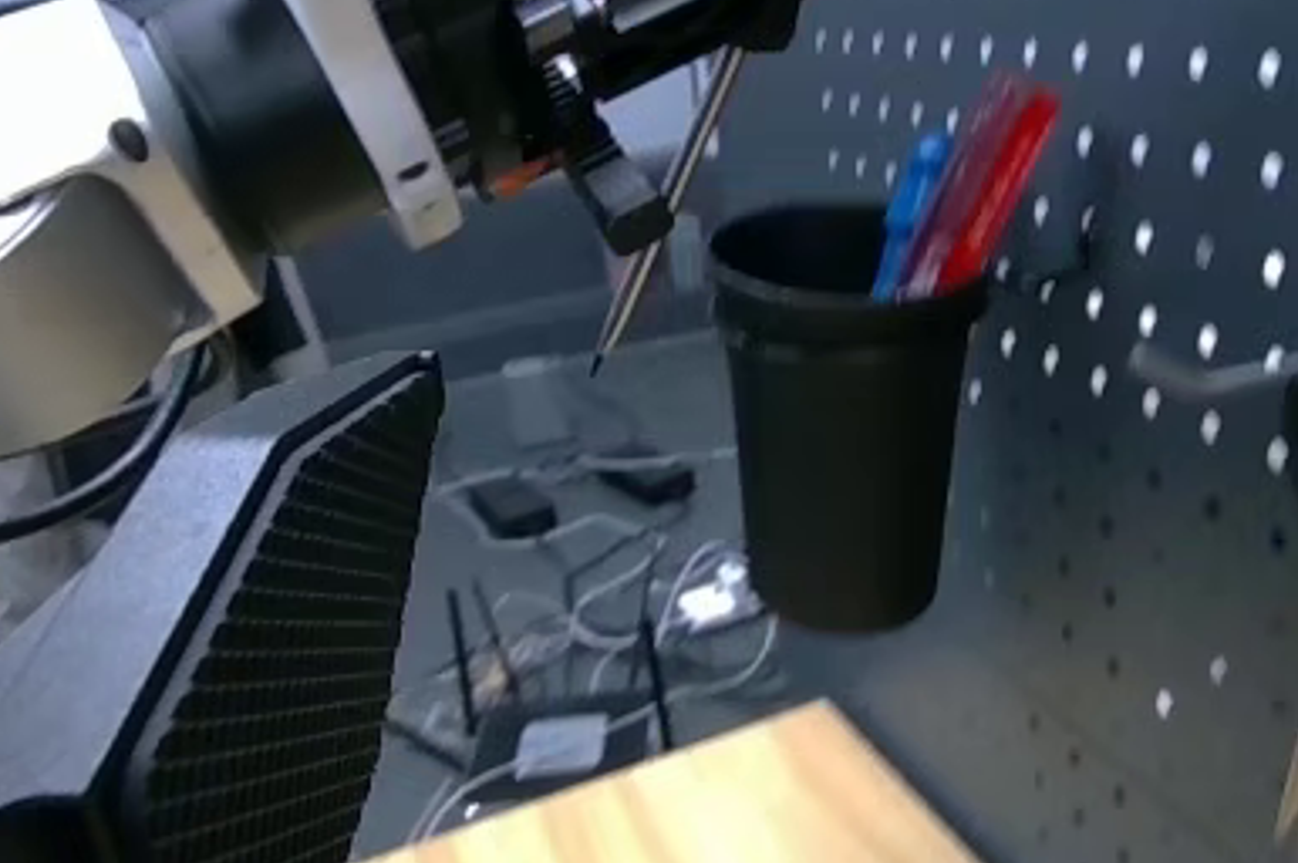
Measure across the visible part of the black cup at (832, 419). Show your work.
True span ≈ 5.9 cm
Edge pixels: (736, 419), (955, 419)
Span in pixels = 955 - 736 = 219 px
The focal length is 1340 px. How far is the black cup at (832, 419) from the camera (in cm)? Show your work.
Depth = focal length · true span / span in pixels = 1340 · 5.9 / 219 = 36.1 cm
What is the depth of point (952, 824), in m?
0.545
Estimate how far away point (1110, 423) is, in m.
0.369
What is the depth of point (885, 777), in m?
0.583
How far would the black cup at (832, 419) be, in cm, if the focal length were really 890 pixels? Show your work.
Depth = focal length · true span / span in pixels = 890 · 5.9 / 219 = 24.0 cm
